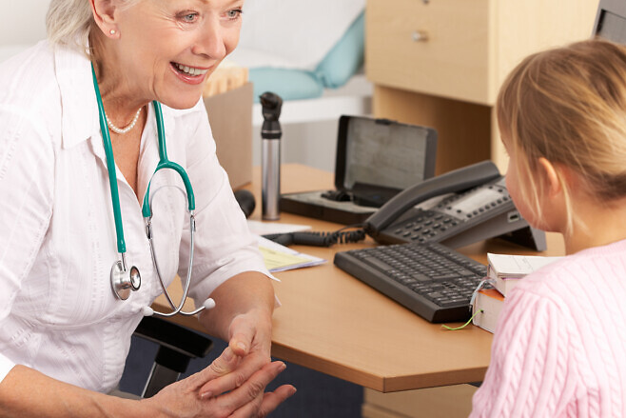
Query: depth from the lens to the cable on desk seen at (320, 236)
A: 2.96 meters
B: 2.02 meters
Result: B
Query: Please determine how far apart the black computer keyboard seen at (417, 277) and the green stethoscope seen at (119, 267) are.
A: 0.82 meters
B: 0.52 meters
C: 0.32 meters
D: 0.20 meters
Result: C
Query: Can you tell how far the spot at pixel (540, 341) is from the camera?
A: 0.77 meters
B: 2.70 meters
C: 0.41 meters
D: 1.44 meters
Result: D
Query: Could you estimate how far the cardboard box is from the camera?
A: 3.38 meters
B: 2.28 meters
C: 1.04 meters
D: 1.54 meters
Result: B
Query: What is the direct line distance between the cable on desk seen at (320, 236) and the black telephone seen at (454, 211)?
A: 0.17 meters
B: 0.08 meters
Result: A
